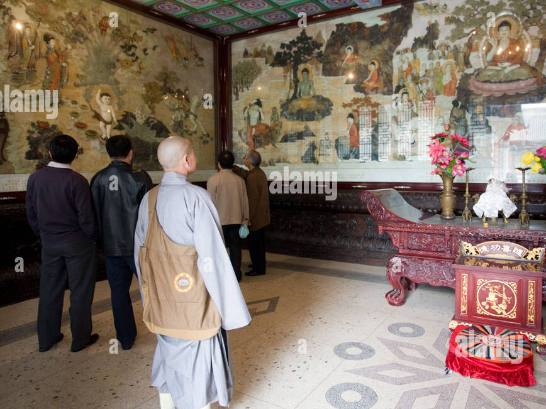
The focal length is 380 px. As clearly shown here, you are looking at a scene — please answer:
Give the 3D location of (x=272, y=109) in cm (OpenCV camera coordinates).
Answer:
(1, -199, 809)

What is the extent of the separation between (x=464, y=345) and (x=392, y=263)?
155cm

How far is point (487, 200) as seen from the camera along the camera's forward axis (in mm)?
4130

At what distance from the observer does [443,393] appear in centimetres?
254

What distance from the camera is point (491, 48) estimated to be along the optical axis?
563cm

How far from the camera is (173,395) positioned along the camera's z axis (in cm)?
212

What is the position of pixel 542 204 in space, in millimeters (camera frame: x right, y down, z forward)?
(3824, 0, 5093)

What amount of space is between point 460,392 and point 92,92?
6.40 meters

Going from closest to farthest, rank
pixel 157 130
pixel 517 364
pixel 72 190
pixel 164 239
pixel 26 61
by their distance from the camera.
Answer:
pixel 164 239 < pixel 517 364 < pixel 72 190 < pixel 26 61 < pixel 157 130

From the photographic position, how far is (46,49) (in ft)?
18.8

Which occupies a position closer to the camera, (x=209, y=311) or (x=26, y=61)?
(x=209, y=311)

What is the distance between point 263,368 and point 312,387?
0.49 meters

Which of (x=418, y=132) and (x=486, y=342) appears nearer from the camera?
(x=486, y=342)

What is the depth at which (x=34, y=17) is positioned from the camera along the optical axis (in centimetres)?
563

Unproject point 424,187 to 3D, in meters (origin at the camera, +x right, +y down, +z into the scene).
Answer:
(2.59, -0.29, 6.27)

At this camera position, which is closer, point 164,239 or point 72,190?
point 164,239

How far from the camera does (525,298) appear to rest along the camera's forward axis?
2943 mm

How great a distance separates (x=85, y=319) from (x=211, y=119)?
229 inches

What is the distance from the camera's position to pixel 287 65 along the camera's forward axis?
25.6 ft

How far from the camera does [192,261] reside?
202 cm

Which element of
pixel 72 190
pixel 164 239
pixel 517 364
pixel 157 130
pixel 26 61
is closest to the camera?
pixel 164 239

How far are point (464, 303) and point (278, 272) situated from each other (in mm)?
3260

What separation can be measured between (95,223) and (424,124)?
5.23m
